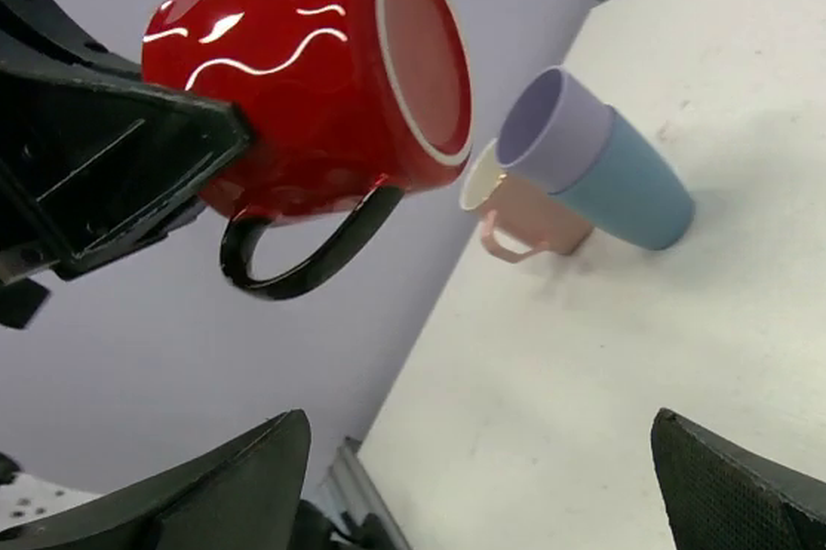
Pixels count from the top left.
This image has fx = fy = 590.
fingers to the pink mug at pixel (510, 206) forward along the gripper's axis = 34.1 centimetres
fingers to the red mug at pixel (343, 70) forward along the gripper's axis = 7.8 centimetres
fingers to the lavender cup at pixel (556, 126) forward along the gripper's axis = 26.5 centimetres
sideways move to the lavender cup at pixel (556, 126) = 4.9 centimetres right
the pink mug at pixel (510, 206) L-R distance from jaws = 2.6 centimetres right
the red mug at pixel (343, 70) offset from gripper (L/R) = 3.7 centimetres left
